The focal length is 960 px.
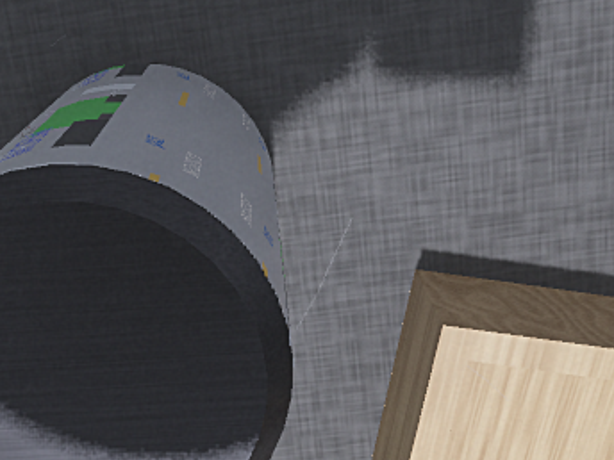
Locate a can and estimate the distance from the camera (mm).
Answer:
(95, 320), 138 mm

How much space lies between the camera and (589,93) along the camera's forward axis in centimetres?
25.8

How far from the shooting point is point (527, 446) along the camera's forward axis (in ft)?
0.931

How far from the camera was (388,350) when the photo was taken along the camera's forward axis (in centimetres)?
27.6

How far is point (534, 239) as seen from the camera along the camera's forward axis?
269 mm
